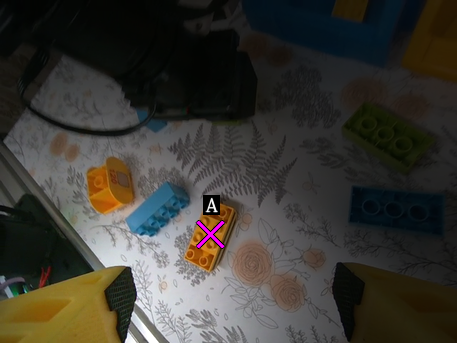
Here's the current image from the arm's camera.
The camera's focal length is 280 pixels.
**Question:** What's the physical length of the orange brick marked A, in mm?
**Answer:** 63 millimeters

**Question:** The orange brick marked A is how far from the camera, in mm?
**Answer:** 268 millimeters

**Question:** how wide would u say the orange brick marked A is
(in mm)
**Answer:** 34 millimeters

